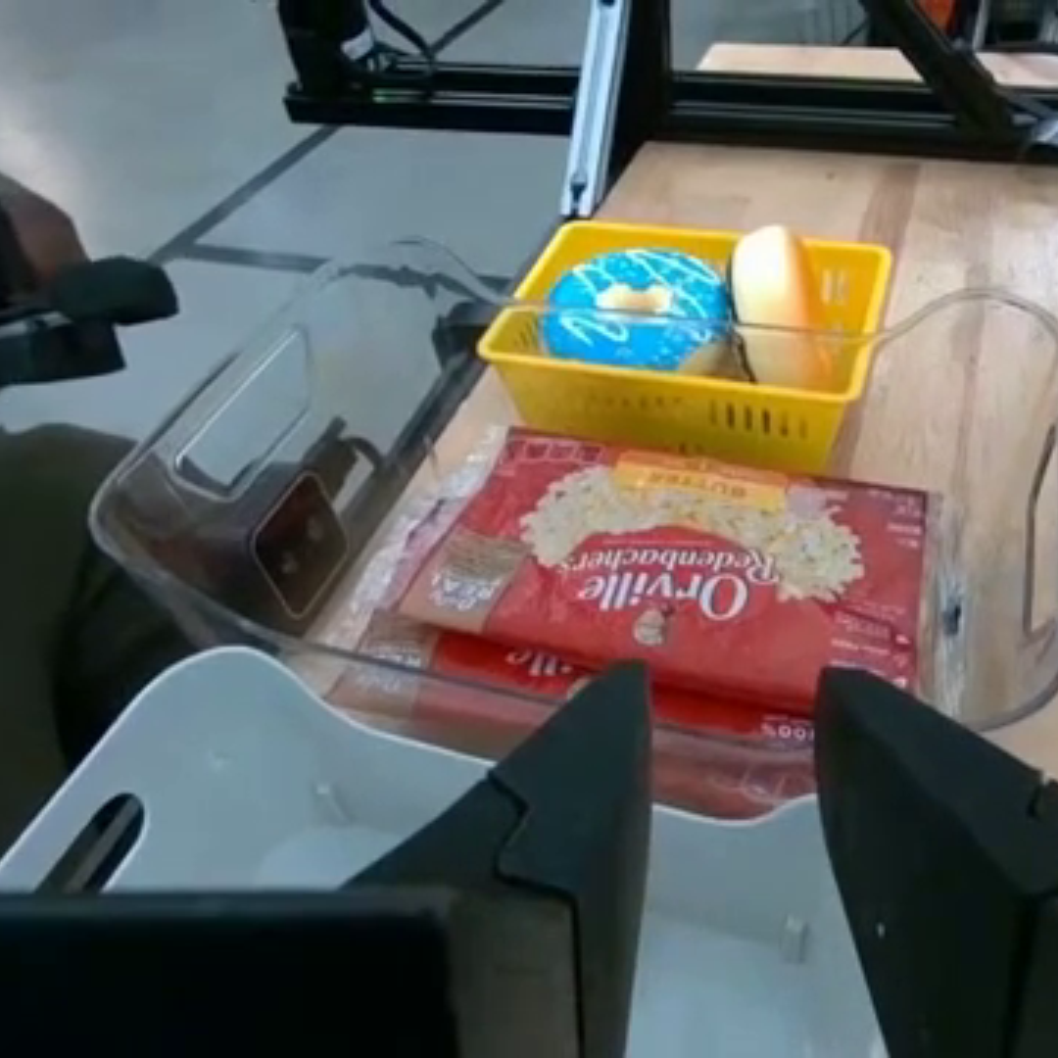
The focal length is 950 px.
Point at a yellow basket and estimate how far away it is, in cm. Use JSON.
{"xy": [753, 424], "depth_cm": 36.6}
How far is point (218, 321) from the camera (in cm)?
204.9
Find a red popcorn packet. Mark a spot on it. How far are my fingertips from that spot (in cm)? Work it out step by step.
Where the fingertips would meet: pixel (729, 694), depth ≈ 10.9 cm
Red popcorn packet: pixel (700, 568), depth ≈ 30.2 cm
Forward = object depth − fingertip depth = 30.2 − 10.9 = 19.3 cm
Right of the fingertips ≈ 1.0 cm
Down from the fingertips ≈ -0.7 cm
Straight-line distance = √(forward² + right² + down²) = √(19.3² + 1.0² + (-0.7)²) = 19.3 cm
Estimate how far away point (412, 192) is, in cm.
238.1
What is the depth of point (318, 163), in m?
2.56
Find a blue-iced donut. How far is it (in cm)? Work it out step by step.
Position in the image: (636, 280)
Opposite edges: (550, 298), (731, 317)
Size in pixels = √((731 − 550)² + (317 − 298)²) = 182 px
Physical size ≈ 7.7 cm
Distance = focal length × physical size ÷ size in pixels = 950 × 7.7 ÷ 182 = 40.2 cm
